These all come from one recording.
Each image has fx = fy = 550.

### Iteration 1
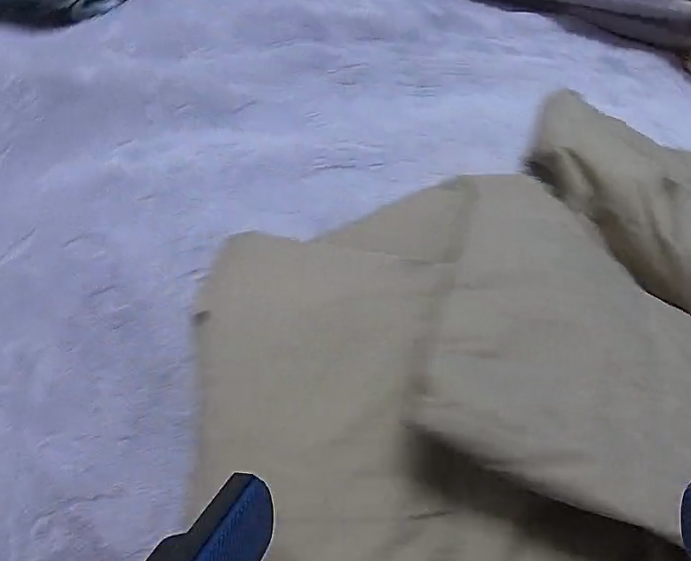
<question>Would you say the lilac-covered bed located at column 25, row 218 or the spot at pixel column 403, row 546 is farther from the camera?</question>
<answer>lilac-covered bed located at column 25, row 218</answer>
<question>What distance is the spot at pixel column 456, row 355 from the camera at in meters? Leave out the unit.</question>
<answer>0.189</answer>
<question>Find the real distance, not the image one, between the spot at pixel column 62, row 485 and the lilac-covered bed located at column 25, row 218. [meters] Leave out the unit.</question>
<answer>0.133</answer>
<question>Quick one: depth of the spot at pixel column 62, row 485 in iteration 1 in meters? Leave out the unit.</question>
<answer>0.192</answer>
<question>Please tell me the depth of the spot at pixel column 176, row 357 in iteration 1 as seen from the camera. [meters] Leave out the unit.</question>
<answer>0.227</answer>

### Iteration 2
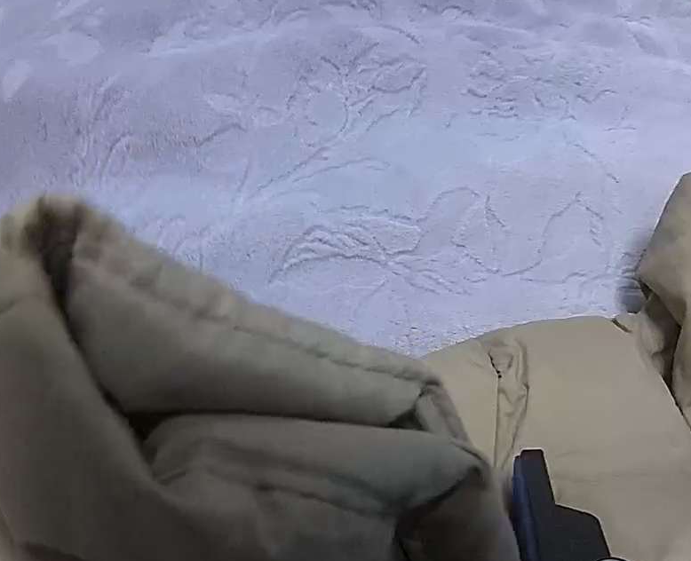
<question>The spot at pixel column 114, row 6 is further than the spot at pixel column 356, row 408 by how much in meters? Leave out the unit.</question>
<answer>0.181</answer>
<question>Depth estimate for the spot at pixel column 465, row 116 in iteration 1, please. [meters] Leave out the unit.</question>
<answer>0.353</answer>

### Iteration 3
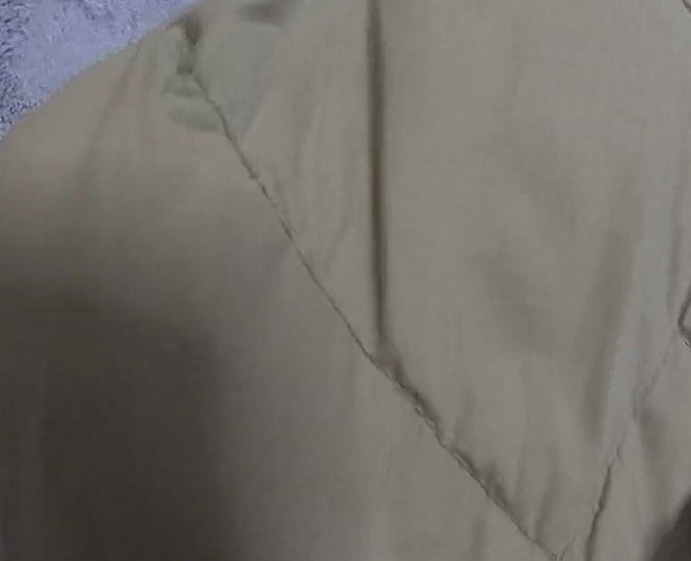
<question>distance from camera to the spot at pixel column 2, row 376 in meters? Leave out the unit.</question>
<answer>0.058</answer>
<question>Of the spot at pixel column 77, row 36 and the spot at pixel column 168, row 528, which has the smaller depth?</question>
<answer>spot at pixel column 168, row 528</answer>
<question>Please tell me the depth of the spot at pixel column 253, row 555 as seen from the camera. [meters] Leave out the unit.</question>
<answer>0.060</answer>

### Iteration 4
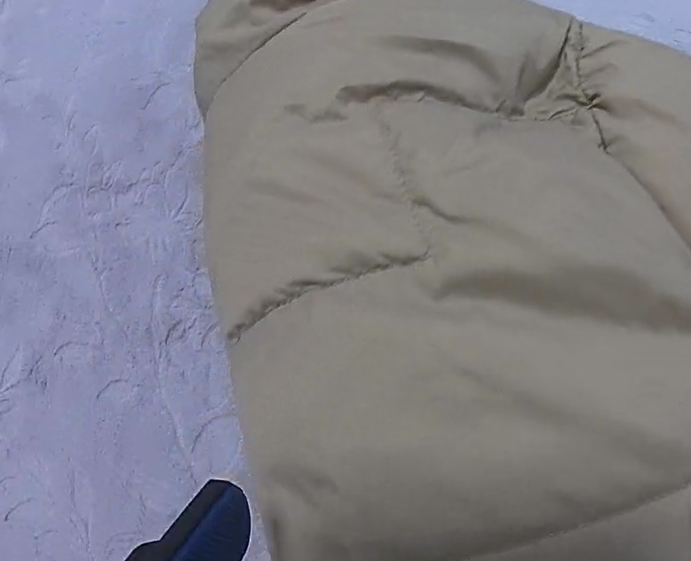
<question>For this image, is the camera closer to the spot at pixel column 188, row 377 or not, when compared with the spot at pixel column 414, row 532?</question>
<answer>no</answer>
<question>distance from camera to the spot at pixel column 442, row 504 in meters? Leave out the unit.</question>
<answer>0.108</answer>
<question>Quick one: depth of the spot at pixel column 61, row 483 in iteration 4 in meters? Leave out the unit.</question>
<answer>0.210</answer>
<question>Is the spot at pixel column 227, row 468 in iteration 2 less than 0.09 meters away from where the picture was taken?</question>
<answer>yes</answer>
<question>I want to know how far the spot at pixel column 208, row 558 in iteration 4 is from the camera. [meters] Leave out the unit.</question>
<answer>0.093</answer>
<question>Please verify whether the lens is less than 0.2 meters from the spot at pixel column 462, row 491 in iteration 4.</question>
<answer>yes</answer>
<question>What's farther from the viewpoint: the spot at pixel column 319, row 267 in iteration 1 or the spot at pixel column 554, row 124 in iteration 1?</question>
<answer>spot at pixel column 554, row 124 in iteration 1</answer>
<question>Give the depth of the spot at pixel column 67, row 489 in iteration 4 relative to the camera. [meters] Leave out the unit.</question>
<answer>0.209</answer>
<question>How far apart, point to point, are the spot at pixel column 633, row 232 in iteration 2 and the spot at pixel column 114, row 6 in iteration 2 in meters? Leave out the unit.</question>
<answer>0.277</answer>
